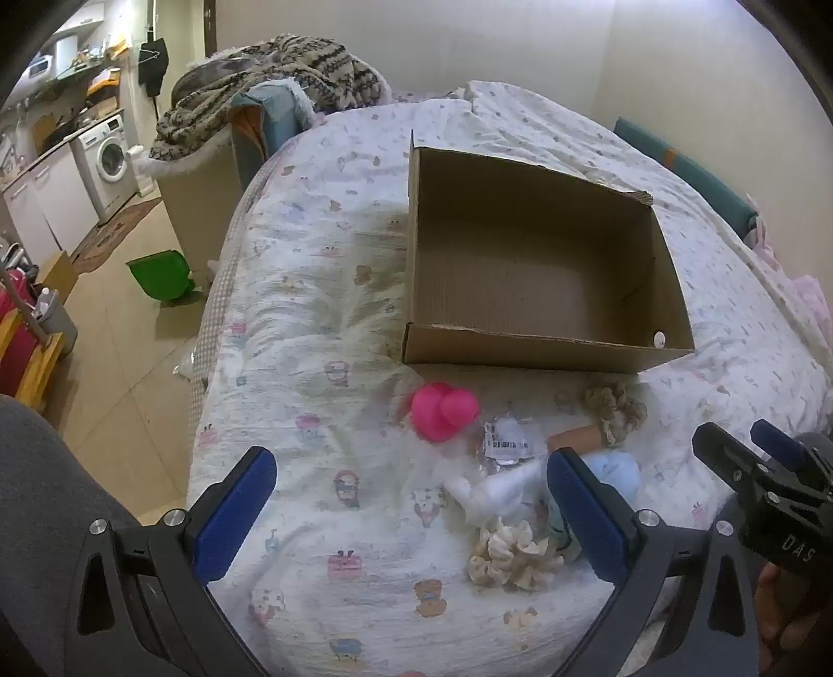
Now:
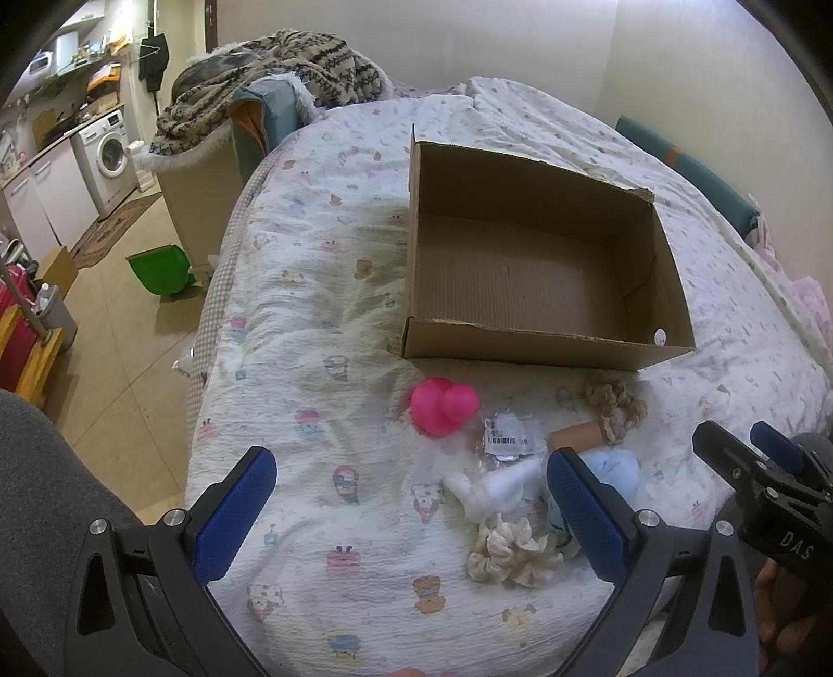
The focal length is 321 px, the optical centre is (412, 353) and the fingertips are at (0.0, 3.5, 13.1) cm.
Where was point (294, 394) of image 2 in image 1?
[295, 399]
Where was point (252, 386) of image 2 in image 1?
[252, 392]
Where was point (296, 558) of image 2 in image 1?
[298, 562]
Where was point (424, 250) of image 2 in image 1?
[423, 255]
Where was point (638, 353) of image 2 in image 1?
[637, 356]
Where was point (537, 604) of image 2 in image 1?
[538, 607]
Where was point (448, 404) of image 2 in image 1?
[448, 409]
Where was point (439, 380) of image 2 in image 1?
[438, 385]
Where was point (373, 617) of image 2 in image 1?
[374, 621]
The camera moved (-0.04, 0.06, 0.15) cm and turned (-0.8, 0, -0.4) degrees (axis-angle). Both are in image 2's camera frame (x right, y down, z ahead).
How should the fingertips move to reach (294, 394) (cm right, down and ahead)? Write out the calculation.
Match in image 1: (295, 399)
Lens distortion: small
Corrected for the turn = (295, 399) rotated by (0.8, 0, 0.4) degrees = (295, 394)
Parallax in x = 295 - 294 = 1 px, too small to triangulate
Depth by eye ~ 25.1 cm
Right of the camera ~ -9.7 cm
Down from the camera ~ 3.3 cm
From the fingertips = (right, down, depth) - fingertips = (-9.7, 3.3, 25.1) - (0.0, 3.5, 13.1) = (-9.7, -0.2, 12.0) cm
Between the fingers? no
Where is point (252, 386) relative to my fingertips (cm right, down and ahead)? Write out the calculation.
Match in image 1: (252, 392)
Lens distortion: small
Corrected for the turn = (252, 392) rotated by (0.8, 0, 0.4) degrees = (252, 386)
Parallax in x = 252 - 252 = 0 px, too small to triangulate
Depth by eye ~ 24.1 cm
Right of the camera ~ -13.2 cm
Down from the camera ~ 2.7 cm
From the fingertips = (right, down, depth) - fingertips = (-13.2, 2.7, 24.1) - (0.0, 3.5, 13.1) = (-13.2, -0.8, 11.0) cm
Between the fingers? no
